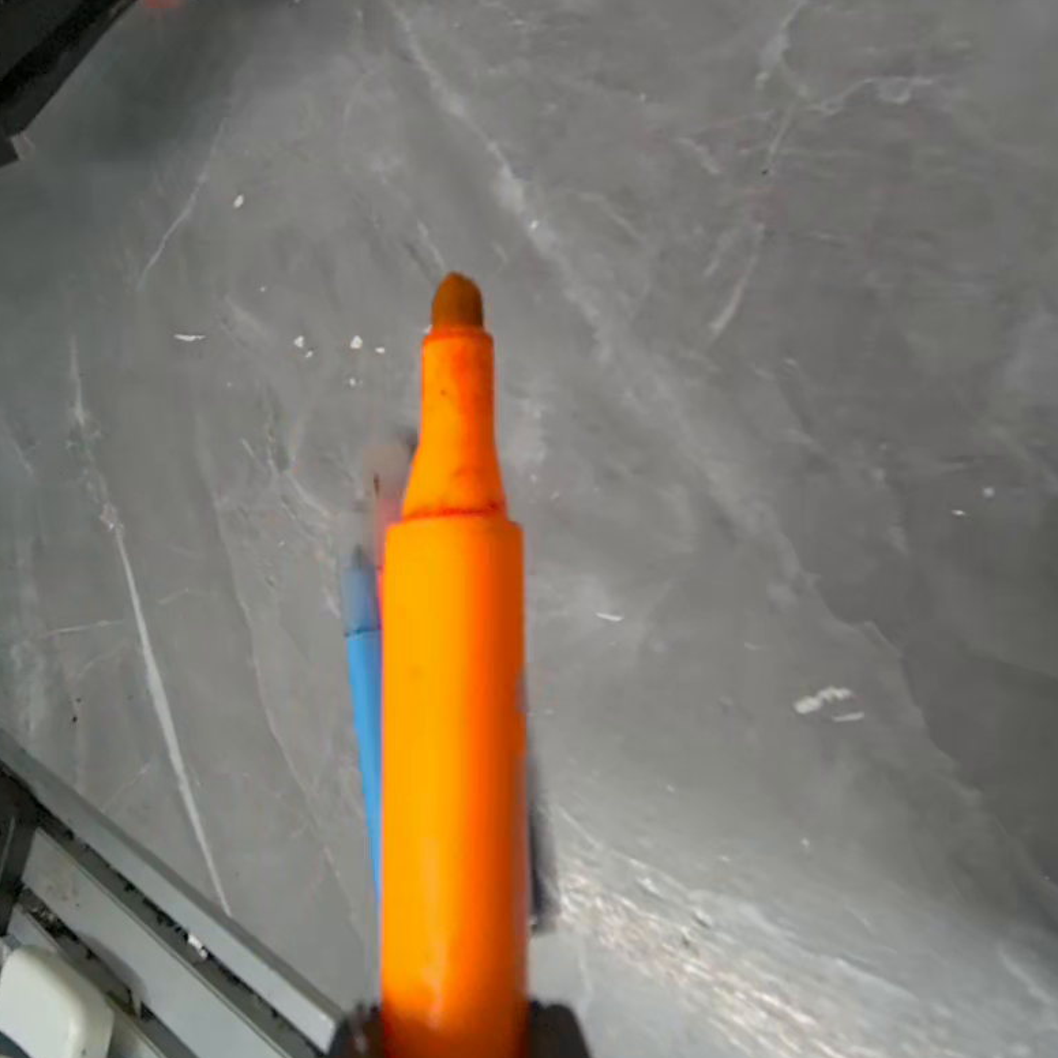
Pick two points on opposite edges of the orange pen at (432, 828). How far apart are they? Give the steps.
Real size ≈ 1.4 cm
Opposite edges: (383, 828), (521, 828)
Size in the image = 521 - 383 = 138 px
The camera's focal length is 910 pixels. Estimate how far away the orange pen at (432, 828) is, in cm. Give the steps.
Depth = focal length * real size / size in the image = 910 * 1.4 / 138 = 9.2 cm
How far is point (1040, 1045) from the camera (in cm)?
17.0
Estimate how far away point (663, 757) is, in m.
0.220
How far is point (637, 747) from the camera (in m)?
0.224
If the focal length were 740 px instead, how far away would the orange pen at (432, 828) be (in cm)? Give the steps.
Depth = focal length * real size / size in the image = 740 * 1.4 / 138 = 7.5 cm
